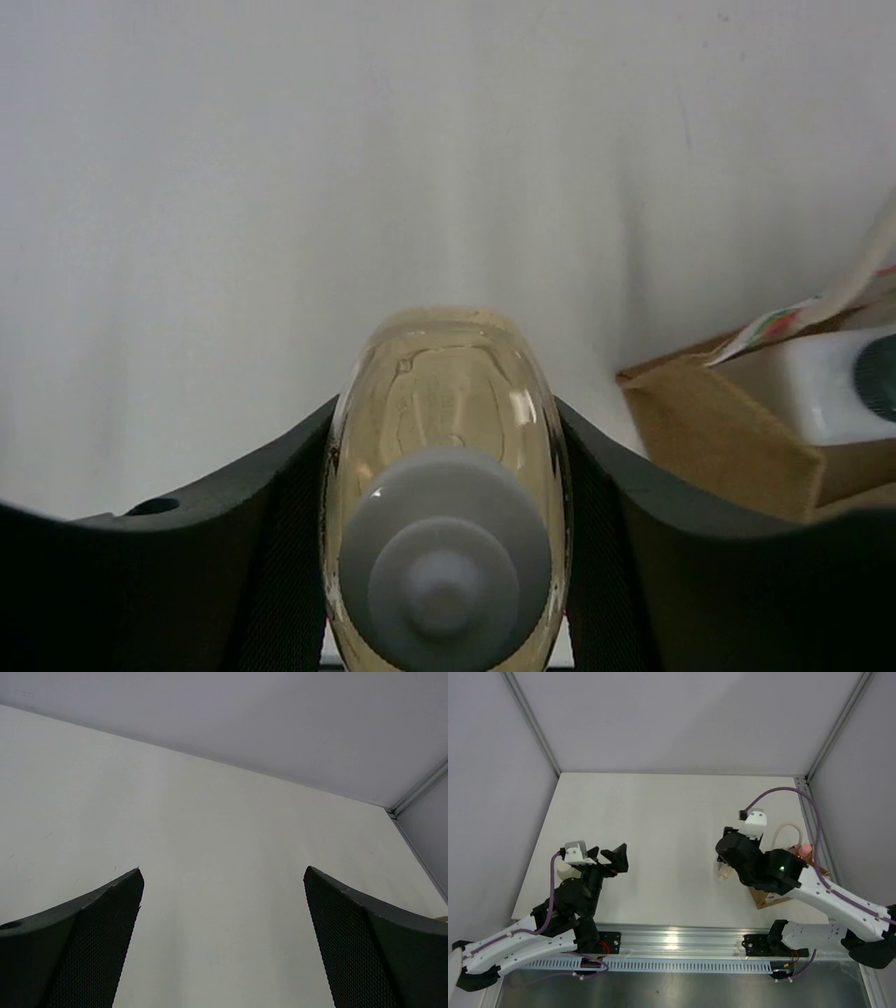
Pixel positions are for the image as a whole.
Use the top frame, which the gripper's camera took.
Comparing point column 303, row 491 and point column 386, row 316, the smaller distance from the camera belongs to point column 303, row 491.
The depth at point column 90, row 259 is 46.8 cm.
From the viewpoint of this photo, point column 163, row 427 is 43.4 cm away.
The distance between the lens and point column 179, row 449 is 43.0 cm.
Of point column 241, row 144 and point column 616, row 333, nearest the camera position is point column 616, row 333.
A string stretched from point column 303, row 491 to point column 616, row 333 would measure 33.3 cm.
The Euclidean distance from point column 163, row 427 to point column 90, row 259 measures 16.5 cm.
distance from point column 386, row 316 to point column 179, row 449 is roughly 19.7 cm
